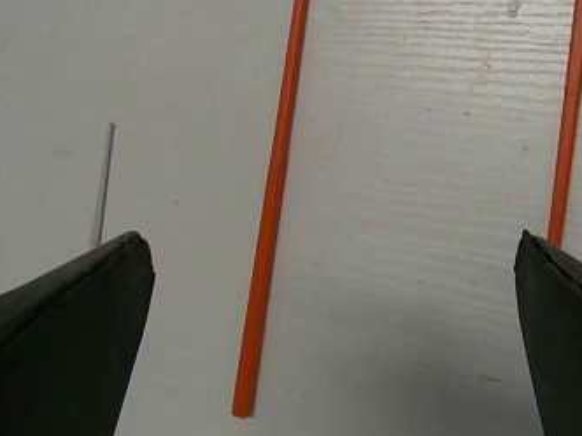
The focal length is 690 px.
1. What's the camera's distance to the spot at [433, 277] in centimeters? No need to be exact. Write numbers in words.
twenty-four centimetres
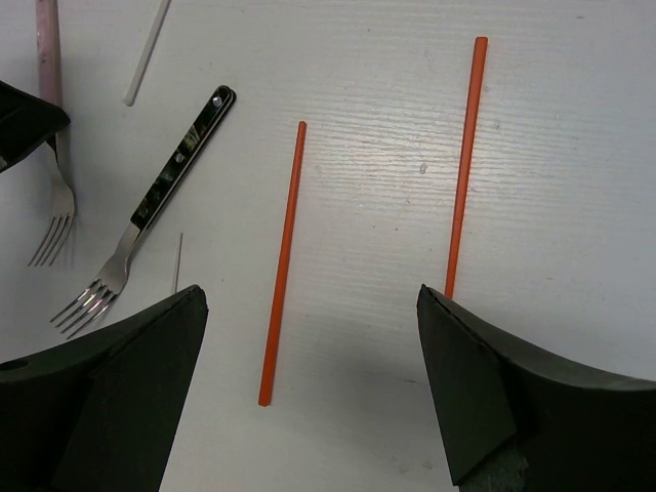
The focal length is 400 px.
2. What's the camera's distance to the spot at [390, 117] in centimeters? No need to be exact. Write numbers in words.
twenty-four centimetres
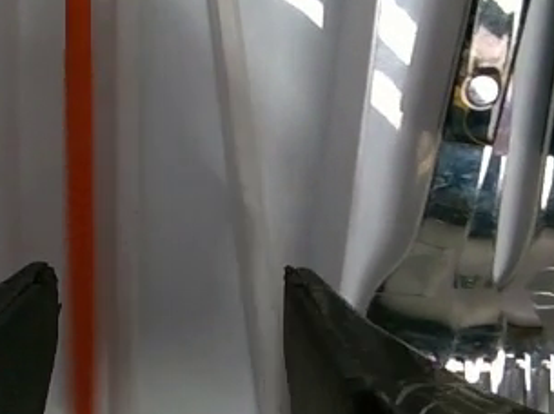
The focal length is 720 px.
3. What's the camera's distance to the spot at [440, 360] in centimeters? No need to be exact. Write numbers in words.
nineteen centimetres
